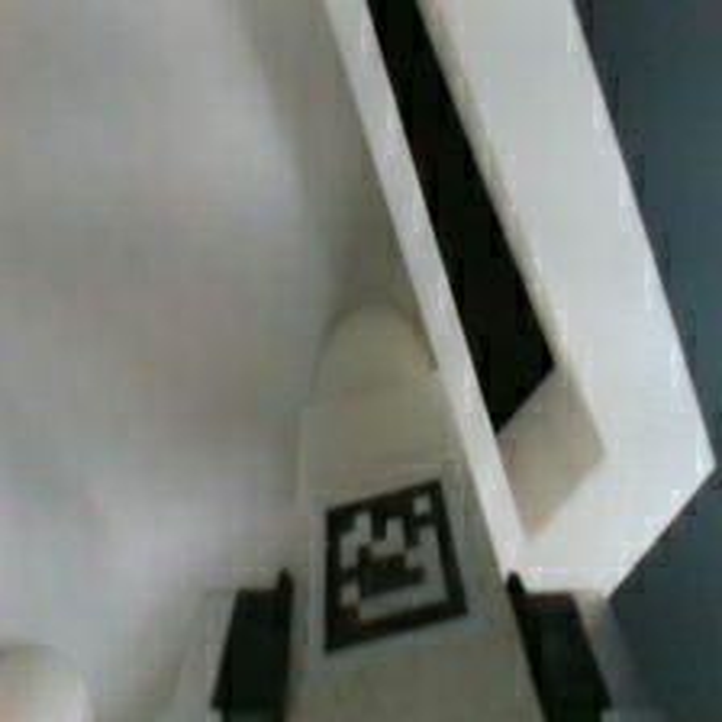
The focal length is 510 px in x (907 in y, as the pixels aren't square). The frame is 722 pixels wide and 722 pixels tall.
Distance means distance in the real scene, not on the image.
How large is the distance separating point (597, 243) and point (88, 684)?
15.3cm

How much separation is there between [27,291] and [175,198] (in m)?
0.04

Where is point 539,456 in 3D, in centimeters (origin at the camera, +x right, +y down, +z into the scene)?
(4.2, 1.4, 12.3)

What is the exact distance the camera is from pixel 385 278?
0.13 m

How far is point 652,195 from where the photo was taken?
132 mm

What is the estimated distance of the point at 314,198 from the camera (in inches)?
4.93

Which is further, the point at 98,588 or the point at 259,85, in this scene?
the point at 98,588

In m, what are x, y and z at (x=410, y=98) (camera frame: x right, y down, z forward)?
(0.010, -0.034, 0.119)

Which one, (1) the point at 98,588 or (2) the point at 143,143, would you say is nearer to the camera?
(2) the point at 143,143

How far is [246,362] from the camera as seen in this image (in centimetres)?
13.3

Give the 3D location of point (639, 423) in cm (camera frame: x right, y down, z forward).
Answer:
(6.1, 0.9, 11.4)

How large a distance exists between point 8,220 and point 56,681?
0.243 ft

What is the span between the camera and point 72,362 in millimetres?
130

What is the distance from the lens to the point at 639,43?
125 millimetres

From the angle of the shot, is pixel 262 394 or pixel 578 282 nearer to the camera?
pixel 578 282

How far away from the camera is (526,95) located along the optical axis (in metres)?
0.10

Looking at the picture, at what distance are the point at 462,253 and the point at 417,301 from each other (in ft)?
0.04

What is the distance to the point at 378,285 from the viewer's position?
0.428 feet

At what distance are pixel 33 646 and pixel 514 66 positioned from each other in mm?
154

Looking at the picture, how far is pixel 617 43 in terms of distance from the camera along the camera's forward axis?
124 millimetres
